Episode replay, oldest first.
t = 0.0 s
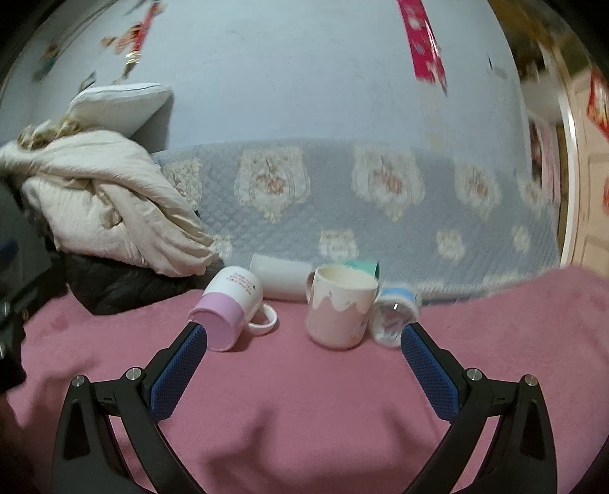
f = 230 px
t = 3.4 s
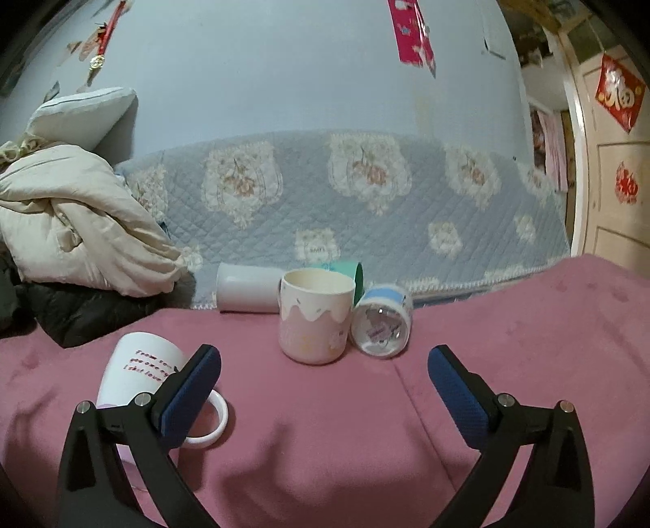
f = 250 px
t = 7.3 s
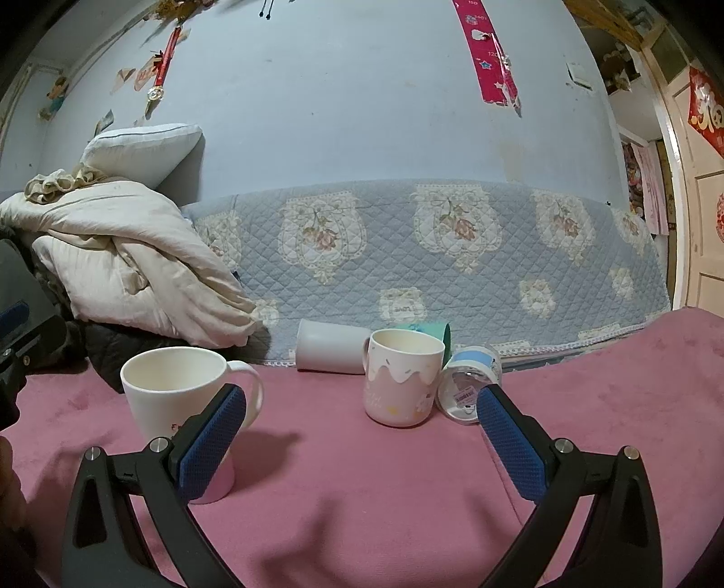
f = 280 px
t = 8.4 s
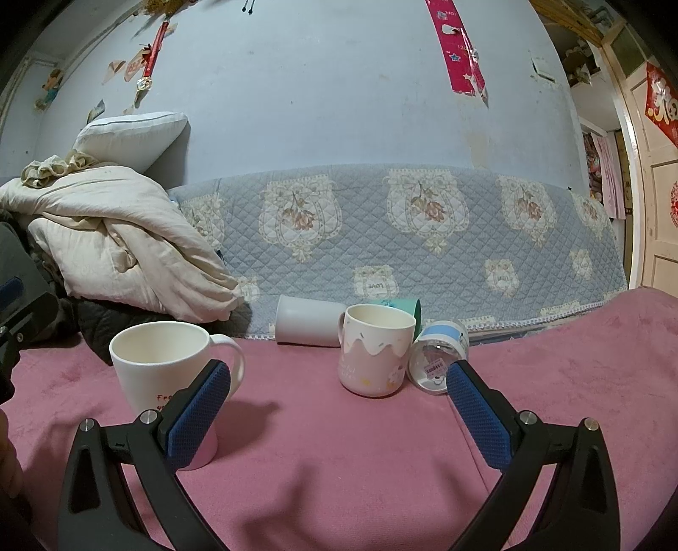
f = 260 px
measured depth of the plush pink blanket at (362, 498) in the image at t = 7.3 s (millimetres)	179
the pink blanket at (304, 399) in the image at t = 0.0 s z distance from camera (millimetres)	195
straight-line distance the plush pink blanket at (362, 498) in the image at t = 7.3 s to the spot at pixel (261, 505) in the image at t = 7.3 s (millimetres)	78
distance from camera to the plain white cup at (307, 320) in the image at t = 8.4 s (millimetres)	394
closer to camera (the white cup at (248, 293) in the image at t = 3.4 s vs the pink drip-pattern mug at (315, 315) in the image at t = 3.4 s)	pink drip-pattern mug
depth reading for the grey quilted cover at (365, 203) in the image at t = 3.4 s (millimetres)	514
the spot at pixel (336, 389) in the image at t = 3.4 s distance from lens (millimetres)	231
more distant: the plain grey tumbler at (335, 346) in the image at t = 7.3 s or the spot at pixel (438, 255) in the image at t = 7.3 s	spot at pixel (438, 255) in the image at t = 7.3 s
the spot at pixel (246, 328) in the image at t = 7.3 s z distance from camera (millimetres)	429
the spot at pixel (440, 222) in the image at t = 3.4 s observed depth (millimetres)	520
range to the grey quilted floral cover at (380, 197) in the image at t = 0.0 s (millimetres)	525
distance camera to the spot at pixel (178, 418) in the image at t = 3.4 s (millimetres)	64
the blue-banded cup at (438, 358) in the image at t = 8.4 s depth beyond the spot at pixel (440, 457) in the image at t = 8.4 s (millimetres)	120
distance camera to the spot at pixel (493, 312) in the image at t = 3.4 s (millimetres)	353
